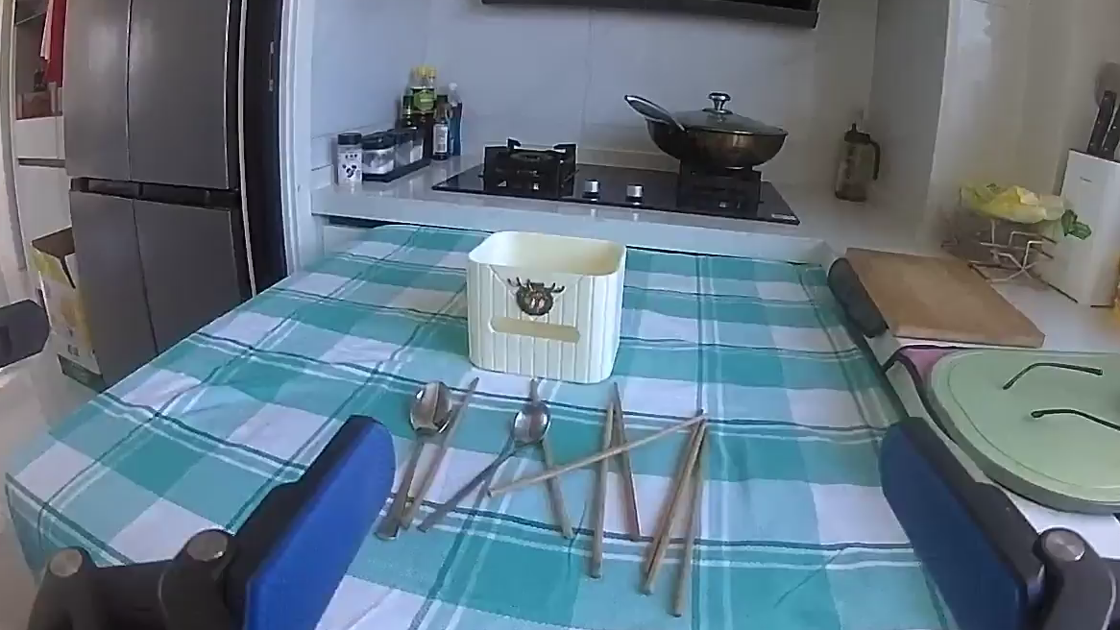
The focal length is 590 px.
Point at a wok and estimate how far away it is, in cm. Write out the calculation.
Location: (717, 136)
Opposite edges: (648, 131), (786, 131)
Apparent span = 786 − 648 = 138 px
True span ≈ 29.8 cm
Distance = focal length × true span ÷ apparent span = 590 × 29.8 ÷ 138 = 127.4 cm
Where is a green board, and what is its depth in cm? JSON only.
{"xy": [1063, 461], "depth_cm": 36.3}
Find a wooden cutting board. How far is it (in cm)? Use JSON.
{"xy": [924, 297], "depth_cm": 71.1}
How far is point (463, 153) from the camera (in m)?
1.622
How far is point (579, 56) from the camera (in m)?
1.535
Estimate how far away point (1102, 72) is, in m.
0.808
